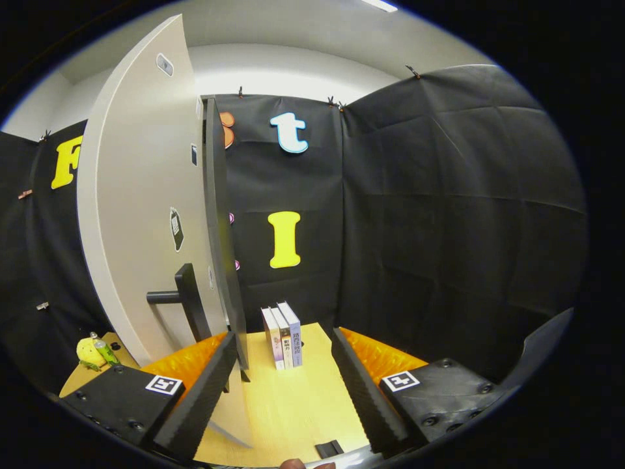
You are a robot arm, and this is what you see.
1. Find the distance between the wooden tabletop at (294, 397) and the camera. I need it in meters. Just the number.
0.455
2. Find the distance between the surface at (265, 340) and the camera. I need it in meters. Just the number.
0.760
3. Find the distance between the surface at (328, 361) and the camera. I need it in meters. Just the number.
0.634
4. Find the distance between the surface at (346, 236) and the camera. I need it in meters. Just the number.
1.123
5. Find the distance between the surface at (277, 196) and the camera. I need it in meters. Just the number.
0.968
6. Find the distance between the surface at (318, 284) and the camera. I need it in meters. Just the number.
1.113
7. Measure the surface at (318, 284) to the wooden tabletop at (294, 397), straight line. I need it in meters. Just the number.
0.707
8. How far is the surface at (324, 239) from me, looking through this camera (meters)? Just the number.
1.097
